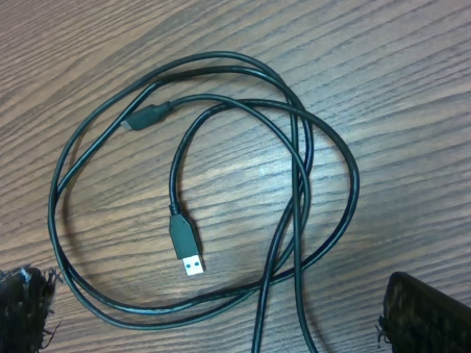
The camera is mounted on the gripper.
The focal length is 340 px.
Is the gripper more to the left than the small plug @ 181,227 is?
no

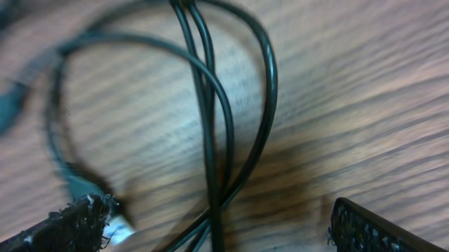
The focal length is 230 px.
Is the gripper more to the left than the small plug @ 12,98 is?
no

